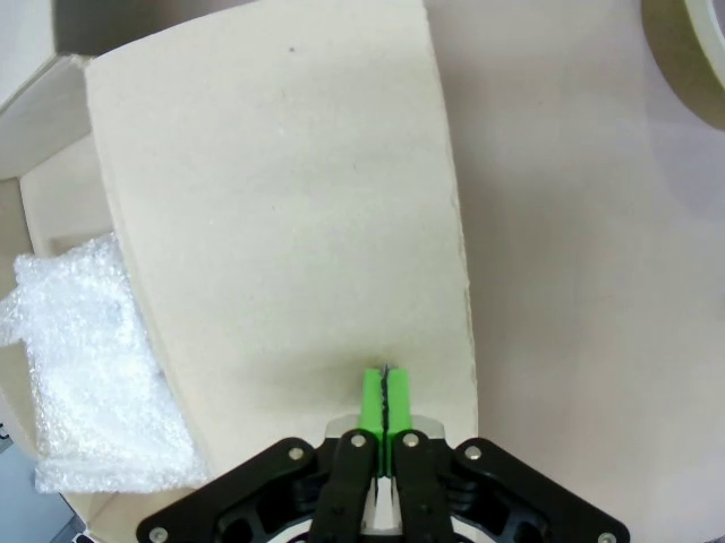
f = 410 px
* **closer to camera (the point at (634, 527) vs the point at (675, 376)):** the point at (675, 376)
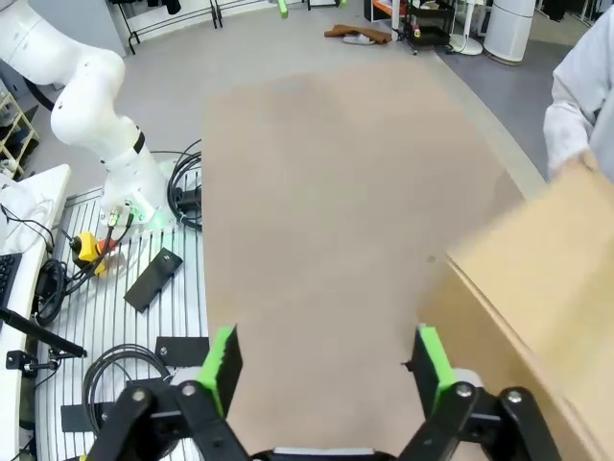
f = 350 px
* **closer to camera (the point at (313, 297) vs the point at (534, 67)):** the point at (313, 297)
